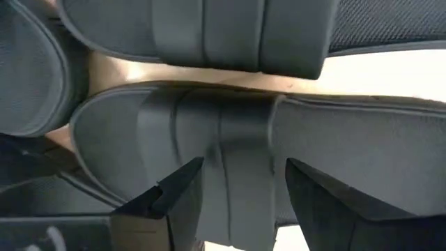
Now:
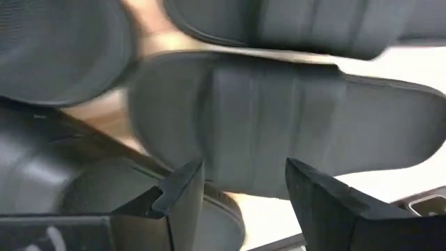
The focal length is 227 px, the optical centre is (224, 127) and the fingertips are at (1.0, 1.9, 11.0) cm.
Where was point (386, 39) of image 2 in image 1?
[320, 53]
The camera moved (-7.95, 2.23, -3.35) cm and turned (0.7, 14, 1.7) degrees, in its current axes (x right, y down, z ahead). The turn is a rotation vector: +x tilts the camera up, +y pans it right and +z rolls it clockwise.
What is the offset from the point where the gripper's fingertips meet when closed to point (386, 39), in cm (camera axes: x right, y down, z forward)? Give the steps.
In image 1: (320, 53)
Lens distortion: small
Corrected for the turn = (320, 53) rotated by (-0.7, -14, -1.7) degrees = (257, 59)
Shift in x = 257 - 386 = -129 px
Pixels from centre = 257 - 224 = 33 px
Depth = (focal length * move right - pixels from centre * move ahead) / shift = (227 * (-7.95) - 33 * (-3.35)) / (-129) = (-1804.65 - (-110.55)) / (-129) = -1694.1 / (-129) = 13.1 cm
Right of the camera: about 9.5 cm
Down from the camera: about -5.2 cm
From the fingertips = (right, down, depth) - fingertips = (9.5, -5.2, 13.1) - (1.0, 1.9, 11.0) = (8.5, -7.1, 2.1) cm
If I closed now, would that point be between the fingertips? no
